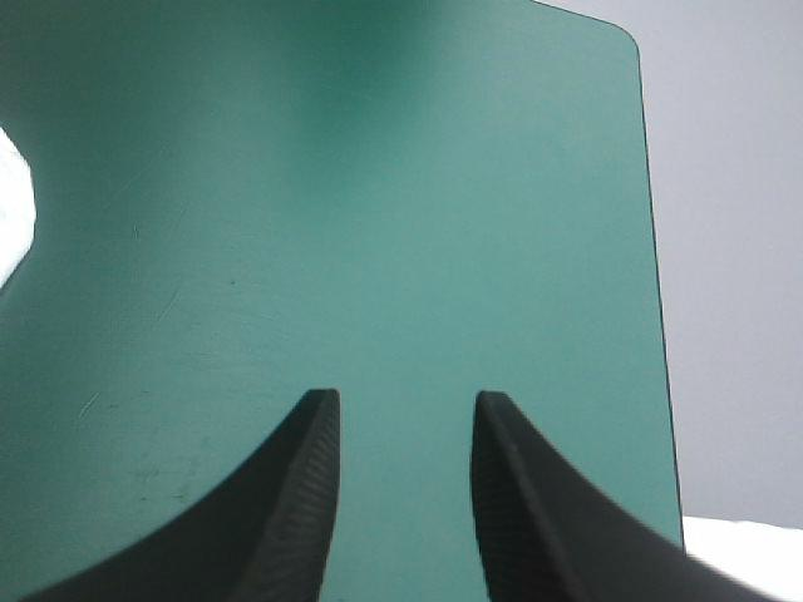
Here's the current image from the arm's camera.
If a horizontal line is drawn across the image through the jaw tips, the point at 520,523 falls below it.
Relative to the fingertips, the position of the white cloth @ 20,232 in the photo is higher.
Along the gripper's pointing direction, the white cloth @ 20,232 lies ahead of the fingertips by 28.0 cm.
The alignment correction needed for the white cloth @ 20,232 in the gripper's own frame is 24.5 cm left and 4.5 cm down.
